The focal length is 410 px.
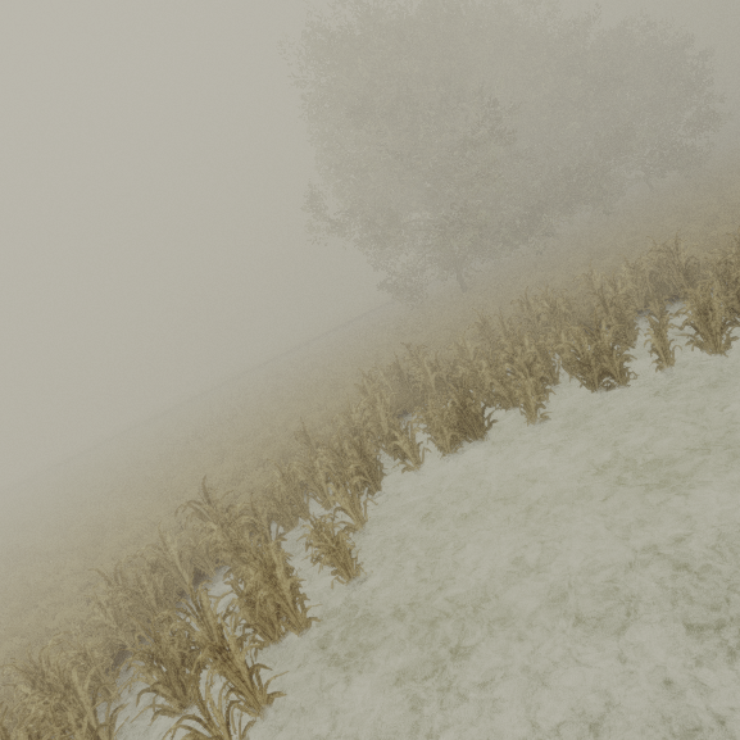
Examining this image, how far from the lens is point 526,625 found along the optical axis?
549 cm

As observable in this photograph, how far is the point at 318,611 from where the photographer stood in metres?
7.31

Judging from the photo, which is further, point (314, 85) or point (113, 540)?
point (314, 85)

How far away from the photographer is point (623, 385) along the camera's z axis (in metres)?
8.65

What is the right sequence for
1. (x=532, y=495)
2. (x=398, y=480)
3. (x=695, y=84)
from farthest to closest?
1. (x=695, y=84)
2. (x=398, y=480)
3. (x=532, y=495)

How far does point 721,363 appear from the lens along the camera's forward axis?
8.18 metres

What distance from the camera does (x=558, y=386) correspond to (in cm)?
1024

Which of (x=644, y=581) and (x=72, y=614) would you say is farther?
(x=72, y=614)

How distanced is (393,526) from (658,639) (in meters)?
4.87

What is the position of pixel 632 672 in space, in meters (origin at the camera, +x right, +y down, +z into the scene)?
(2.85, 3.27, 4.44)

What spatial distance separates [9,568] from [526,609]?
18053 millimetres

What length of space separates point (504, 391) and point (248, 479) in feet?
28.1

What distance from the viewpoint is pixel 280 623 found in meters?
6.22

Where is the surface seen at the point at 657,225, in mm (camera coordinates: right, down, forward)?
(13923, -7013, 19188)

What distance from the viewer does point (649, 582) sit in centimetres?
522

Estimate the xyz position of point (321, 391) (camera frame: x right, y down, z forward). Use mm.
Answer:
(-2365, 1061, 20354)

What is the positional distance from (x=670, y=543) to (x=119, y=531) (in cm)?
1561

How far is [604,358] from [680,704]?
6120 mm

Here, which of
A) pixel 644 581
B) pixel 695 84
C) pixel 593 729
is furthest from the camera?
pixel 695 84

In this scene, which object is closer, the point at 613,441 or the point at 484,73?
the point at 613,441

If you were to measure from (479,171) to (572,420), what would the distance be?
16.8 metres

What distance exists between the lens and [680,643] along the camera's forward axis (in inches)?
176

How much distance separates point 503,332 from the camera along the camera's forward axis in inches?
483
